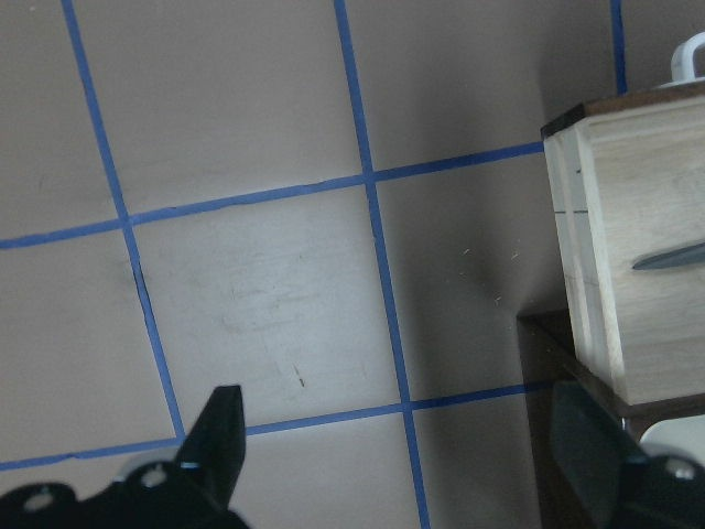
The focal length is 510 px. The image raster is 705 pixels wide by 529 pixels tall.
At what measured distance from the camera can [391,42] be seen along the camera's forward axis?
18.29 inches

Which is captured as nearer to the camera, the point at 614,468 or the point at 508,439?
the point at 614,468

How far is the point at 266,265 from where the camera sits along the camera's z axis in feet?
1.620

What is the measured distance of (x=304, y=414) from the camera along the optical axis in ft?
1.685

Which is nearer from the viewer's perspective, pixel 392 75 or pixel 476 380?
pixel 392 75

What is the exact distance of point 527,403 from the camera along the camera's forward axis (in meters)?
0.507

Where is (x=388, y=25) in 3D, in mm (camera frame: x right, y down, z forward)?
(28, -216, 463)

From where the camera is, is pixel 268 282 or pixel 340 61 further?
pixel 268 282

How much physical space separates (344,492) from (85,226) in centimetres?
36.9

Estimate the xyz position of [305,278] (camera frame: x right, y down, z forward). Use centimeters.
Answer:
(-5.0, 1.5, 49.5)

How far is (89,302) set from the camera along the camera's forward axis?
50.3cm

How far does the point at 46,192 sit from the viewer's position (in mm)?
487

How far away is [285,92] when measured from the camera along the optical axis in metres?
0.471

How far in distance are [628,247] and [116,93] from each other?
459mm

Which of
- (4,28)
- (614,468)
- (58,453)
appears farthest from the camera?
(58,453)

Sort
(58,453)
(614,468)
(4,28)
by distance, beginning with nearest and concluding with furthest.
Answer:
(614,468), (4,28), (58,453)

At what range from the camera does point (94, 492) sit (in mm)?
530

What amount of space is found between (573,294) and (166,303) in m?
0.373

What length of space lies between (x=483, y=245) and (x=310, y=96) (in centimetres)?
21.4

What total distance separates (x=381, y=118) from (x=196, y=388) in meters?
0.321

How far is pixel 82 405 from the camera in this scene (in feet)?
1.698

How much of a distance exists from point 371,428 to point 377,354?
0.077 meters

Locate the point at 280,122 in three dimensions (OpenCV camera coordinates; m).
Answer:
(-0.072, -0.131, 0.475)
